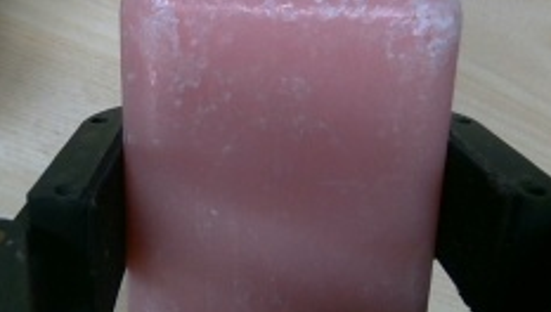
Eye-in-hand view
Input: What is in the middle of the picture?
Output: A smooth pink block with rounded corners
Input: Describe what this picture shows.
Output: A smooth pink block with whitish specks sits between two black gripper fingers, above a light wood-grain surface.
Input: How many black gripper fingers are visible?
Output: There are two black gripper fingers.
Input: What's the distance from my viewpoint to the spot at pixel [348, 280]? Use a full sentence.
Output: The camera sees the spot at pixel [348, 280] at a depth of 8.3 cm.
